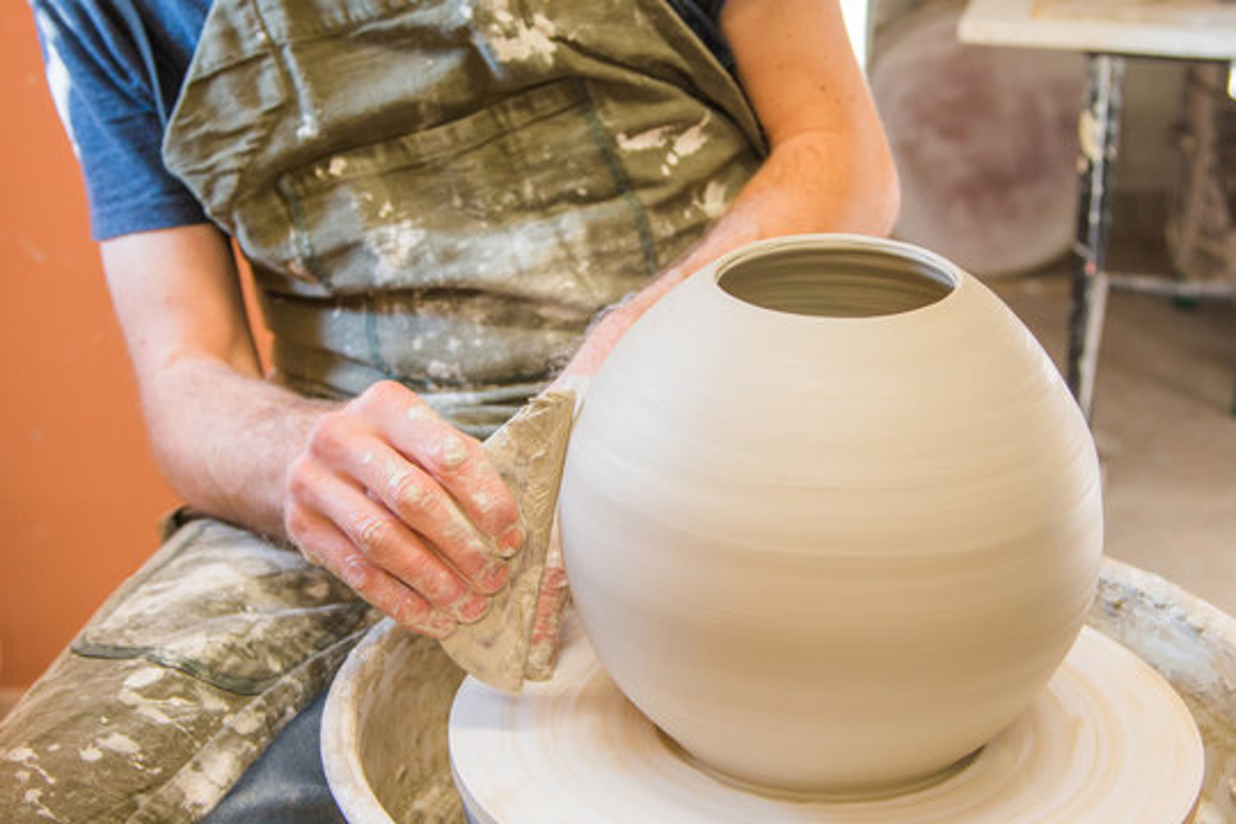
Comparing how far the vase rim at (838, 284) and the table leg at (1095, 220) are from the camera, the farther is the table leg.
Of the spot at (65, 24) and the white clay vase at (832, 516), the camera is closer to the white clay vase at (832, 516).
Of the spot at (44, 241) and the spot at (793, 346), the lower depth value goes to the spot at (793, 346).
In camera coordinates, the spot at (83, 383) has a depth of 2.0 metres.
